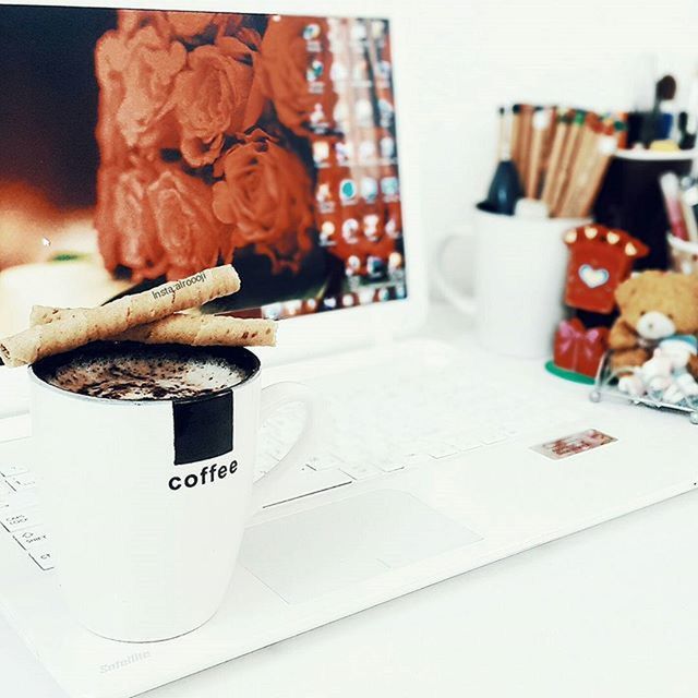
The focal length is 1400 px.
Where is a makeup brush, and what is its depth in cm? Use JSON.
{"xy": [504, 173], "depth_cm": 92.0}
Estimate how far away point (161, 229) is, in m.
0.772
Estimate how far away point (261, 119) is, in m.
0.805
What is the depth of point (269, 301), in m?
0.820
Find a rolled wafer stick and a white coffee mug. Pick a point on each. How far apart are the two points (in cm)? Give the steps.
Rolled wafer stick: at (182, 329), depth ≈ 55.0 cm
White coffee mug: at (152, 493), depth ≈ 52.1 cm
Offset across the image ≈ 6.2 cm
Depth offset = 55.0 - 52.1 = 2.9 cm
Straight-line distance = √(offset across the image² + depth offset²) = √(6.2² + 2.9²) = 6.8 cm
